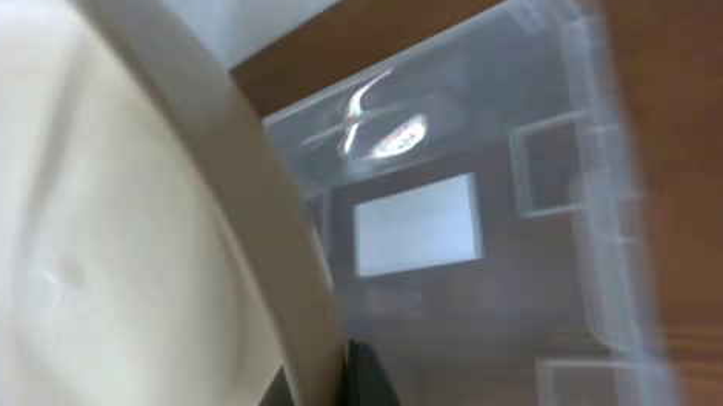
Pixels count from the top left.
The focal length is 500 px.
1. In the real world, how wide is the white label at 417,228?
7.0cm
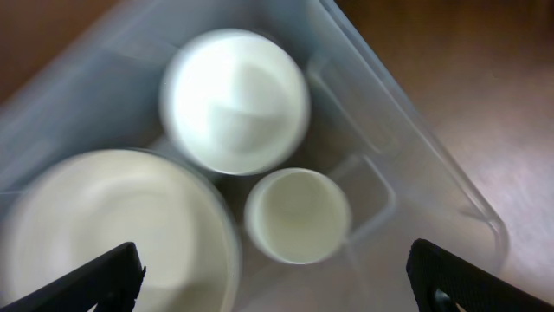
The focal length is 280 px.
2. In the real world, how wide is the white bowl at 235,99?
13.1cm
